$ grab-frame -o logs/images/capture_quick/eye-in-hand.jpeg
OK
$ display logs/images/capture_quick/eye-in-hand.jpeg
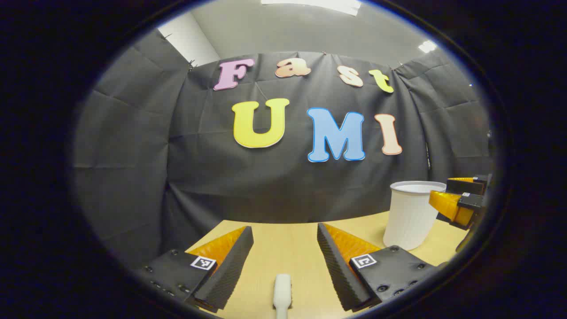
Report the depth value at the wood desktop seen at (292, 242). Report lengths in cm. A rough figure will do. Approx. 47 centimeters
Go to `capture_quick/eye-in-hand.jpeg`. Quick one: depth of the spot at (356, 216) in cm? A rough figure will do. Approx. 68 centimeters
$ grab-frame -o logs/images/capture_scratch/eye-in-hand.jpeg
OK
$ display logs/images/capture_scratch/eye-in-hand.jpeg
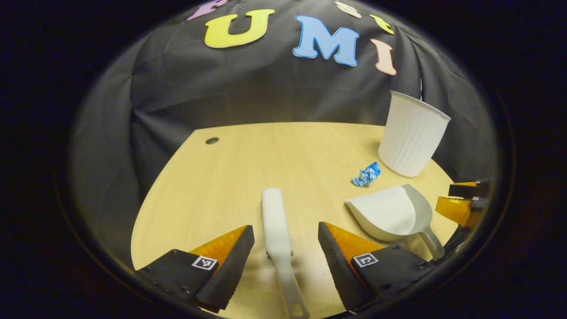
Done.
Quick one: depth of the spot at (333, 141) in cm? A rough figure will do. Approx. 51 centimeters
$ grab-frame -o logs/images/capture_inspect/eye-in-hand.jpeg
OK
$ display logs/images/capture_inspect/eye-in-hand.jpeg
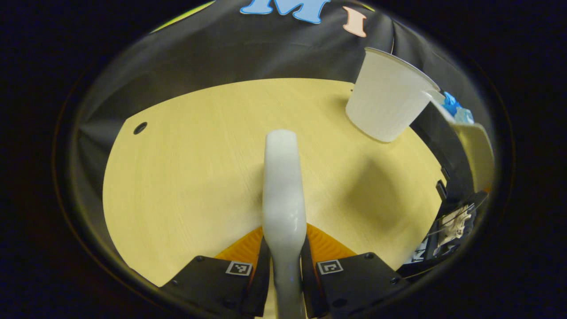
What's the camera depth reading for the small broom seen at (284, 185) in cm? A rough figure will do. Approx. 12 centimeters
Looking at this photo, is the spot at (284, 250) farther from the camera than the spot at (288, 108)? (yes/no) No
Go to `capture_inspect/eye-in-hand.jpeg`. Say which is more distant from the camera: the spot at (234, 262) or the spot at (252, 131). The spot at (252, 131)
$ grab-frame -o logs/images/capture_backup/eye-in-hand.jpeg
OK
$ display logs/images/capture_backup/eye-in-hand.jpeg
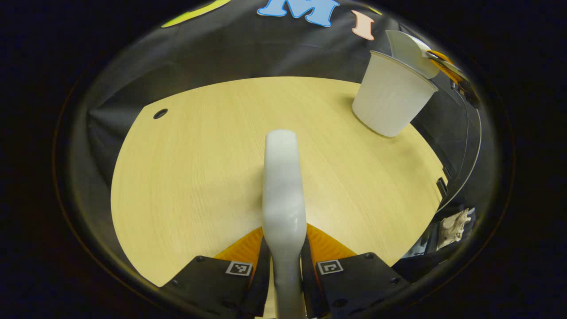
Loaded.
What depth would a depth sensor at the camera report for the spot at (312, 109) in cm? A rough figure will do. Approx. 39 centimeters
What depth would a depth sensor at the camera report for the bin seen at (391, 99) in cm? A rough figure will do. Approx. 27 centimeters
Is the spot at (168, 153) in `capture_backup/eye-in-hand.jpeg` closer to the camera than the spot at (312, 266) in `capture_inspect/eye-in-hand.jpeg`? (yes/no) No
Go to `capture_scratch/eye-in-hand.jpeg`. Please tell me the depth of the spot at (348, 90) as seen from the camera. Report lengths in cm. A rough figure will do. Approx. 56 centimeters
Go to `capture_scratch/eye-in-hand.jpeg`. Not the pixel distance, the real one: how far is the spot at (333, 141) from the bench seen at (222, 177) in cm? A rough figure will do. Approx. 41 centimeters
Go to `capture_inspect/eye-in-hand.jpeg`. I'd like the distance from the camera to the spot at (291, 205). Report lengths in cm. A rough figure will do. Approx. 11 centimeters
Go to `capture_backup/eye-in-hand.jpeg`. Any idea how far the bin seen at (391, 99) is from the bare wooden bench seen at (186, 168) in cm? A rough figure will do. Approx. 54 centimeters
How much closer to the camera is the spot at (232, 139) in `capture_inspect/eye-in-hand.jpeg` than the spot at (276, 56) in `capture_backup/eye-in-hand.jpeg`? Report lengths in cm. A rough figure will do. 17 centimeters
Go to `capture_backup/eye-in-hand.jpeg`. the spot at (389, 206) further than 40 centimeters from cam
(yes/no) No
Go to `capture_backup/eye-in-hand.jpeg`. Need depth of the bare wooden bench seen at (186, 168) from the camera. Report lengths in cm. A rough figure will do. Approx. 24 centimeters
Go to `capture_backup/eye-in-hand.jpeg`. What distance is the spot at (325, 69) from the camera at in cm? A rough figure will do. Approx. 54 centimeters
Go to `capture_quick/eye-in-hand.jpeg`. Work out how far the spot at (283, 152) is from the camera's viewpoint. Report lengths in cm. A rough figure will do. Approx. 71 centimeters
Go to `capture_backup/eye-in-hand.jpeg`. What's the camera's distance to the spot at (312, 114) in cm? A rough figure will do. Approx. 38 centimeters
